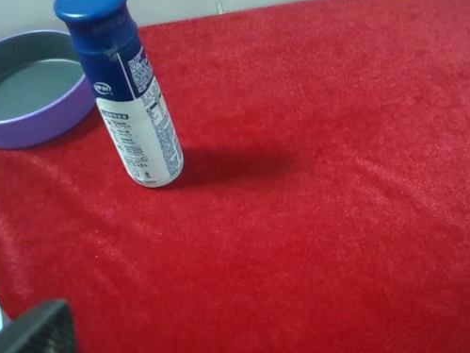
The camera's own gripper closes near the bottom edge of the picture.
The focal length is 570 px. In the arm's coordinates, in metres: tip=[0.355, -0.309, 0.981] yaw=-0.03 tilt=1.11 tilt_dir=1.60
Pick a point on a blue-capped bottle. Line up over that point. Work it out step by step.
Blue-capped bottle: at (91, 6)
Where the gripper would land: below the picture
Gap right in the picture ≈ -0.130 m
Gap up in the picture ≈ 0.277 m
Picture right, in the arm's axes = (cos(yaw), sin(yaw)) = (cos(-0.03), sin(-0.03)) = (1.000, -0.030)
Picture up, in the arm's axes = (-sin(yaw), cos(yaw)) = (0.030, 1.000)
Move = gap right · picture right + gap up · picture up = -0.130 · (1.000, -0.030) + 0.277 · (0.030, 1.000) = (-0.122, 0.281) m
New position = tip + move = (0.355, -0.309) + (-0.122, 0.281) = (0.233, -0.028) m
Distance to move = √((-0.122)² + 0.281²) = 0.306 m
Already lined up (within 0.02 m)? 0.306 ≥ 0.02, so no
